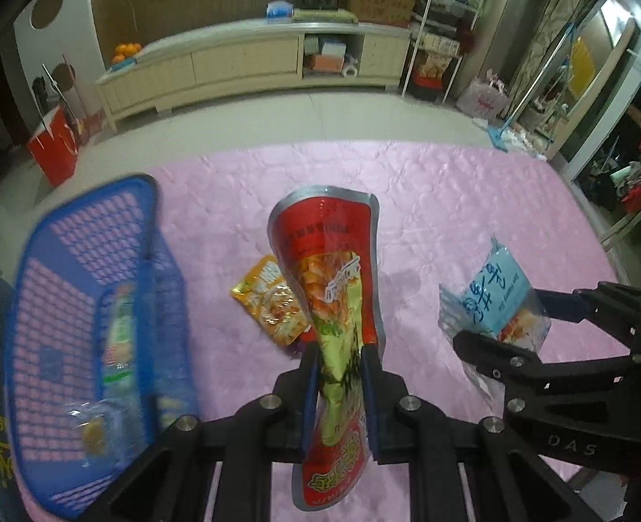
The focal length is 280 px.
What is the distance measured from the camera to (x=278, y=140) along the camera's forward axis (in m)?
1.076

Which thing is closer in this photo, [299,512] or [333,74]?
[299,512]

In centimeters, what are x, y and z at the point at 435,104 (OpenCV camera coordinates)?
(67.0, -95.7, 137.2)

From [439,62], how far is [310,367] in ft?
5.629

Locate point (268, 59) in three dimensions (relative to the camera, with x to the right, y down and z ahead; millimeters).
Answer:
(-277, -1007, 1096)

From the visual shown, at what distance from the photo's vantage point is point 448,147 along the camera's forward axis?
43.0cm

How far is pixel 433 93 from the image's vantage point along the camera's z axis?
133.7 centimetres

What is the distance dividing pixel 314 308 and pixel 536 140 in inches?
84.45

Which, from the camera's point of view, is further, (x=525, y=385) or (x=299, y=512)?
(x=299, y=512)

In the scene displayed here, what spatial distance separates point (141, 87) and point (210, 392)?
152.3 centimetres

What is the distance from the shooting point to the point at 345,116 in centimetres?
119.6

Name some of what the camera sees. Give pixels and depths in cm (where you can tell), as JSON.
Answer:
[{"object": "yellow sachet", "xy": [271, 299], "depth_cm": 26.4}, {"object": "pink-covered counter", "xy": [447, 209], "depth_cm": 35.1}, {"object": "red pouch", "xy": [330, 263], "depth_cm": 11.1}, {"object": "blue basket", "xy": [87, 263]}]

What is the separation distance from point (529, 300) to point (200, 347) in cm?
27.4

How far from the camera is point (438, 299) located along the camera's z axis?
28.2 cm

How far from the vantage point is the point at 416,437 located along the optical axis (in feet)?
0.199

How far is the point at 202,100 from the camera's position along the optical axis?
125.3cm

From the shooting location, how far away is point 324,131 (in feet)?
3.677

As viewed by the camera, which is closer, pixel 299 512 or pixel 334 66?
pixel 299 512
